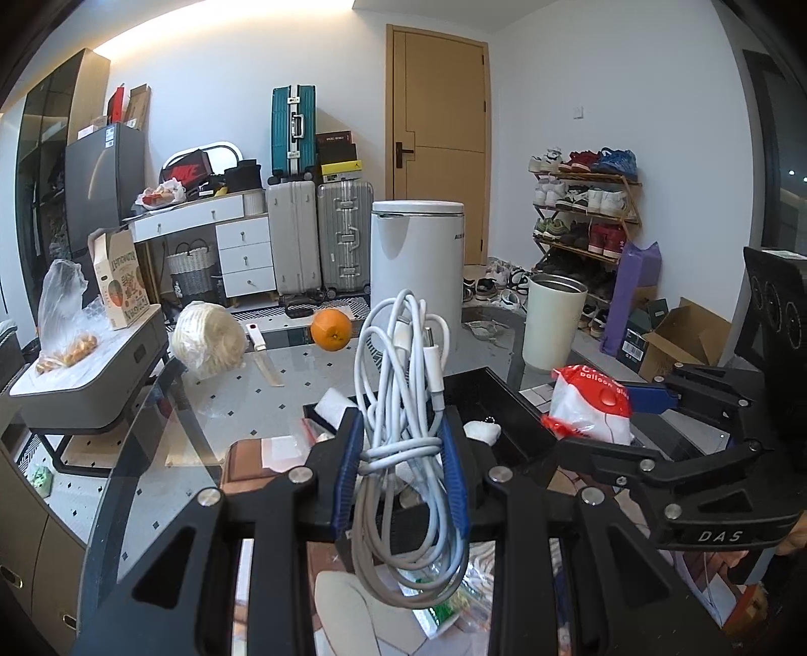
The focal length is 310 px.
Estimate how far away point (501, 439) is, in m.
0.268
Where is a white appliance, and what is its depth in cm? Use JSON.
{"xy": [416, 268], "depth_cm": 39.9}
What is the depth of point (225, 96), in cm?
145.2
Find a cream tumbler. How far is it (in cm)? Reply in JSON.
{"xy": [553, 323], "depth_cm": 37.2}
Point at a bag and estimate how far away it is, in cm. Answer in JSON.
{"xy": [590, 409], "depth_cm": 13.5}
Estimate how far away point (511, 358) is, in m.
0.457
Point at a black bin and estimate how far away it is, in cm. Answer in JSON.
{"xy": [484, 394], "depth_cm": 29.2}
